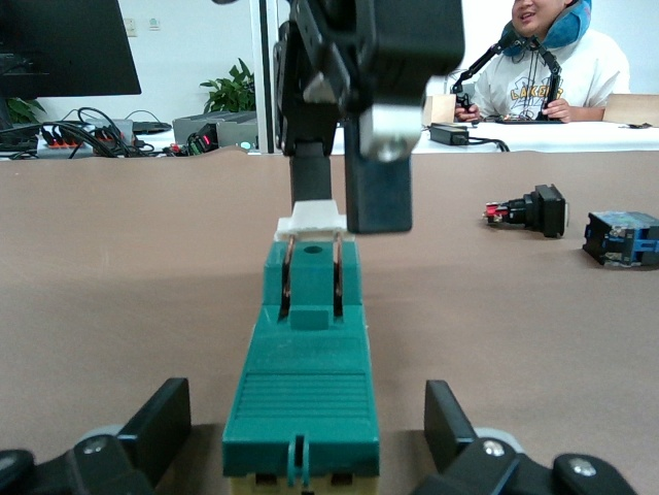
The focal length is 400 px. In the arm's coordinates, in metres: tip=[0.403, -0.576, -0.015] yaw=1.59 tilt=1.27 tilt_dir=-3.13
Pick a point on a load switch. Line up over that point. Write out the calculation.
Load switch: pixel (304, 372)
Going straight down, the gripper lands at: (307, 403)
Offset right in the image ≈ 0.001 m
Offset up in the image ≈ -0.023 m (measured parallel to the ground, though from here the point appears above the landing spot)
Image right, in the arm's axes = (cos(yaw), sin(yaw)) = (cos(1.59), sin(1.59)) = (-0.019, 1.000)
Image up, in the arm's axes = (-sin(yaw), cos(yaw)) = (-1.000, -0.019)
Move = offset right × image right + offset up × image up = 0.001 × (-0.019, 1.000) + (-0.023) × (-1.000, -0.019) = (0.023, 0.001) m
New position = tip + move = (0.403, -0.576) + (0.023, 0.001) = (0.426, -0.575) m
Length of the move = √(0.023² + 0.001²) = 0.023 m
Lined up before moving (within 0.02 m)? 0.023 ≥ 0.02, so no
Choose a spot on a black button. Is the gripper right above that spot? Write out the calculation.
Black button: pixel (535, 209)
Going straight down, the gripper lands at: (307, 403)
Offset right in the image ≈ 0.181 m
Offset up in the image ≈ 0.190 m
Image right, in the arm's axes = (cos(yaw), sin(yaw)) = (cos(1.59), sin(1.59)) = (-0.019, 1.000)
Image up, in the arm's axes = (-sin(yaw), cos(yaw)) = (-1.000, -0.019)
Move = offset right × image right + offset up × image up = 0.181 × (-0.019, 1.000) + 0.190 × (-1.000, -0.019) = (-0.193, 0.177) m
New position = tip + move = (0.403, -0.576) + (-0.193, 0.177) = (0.210, -0.399) m
Length of the move = √((-0.193)² + 0.177²) = 0.262 m
Lined up (within 0.02 m)? 0.262 ≥ 0.02, so no
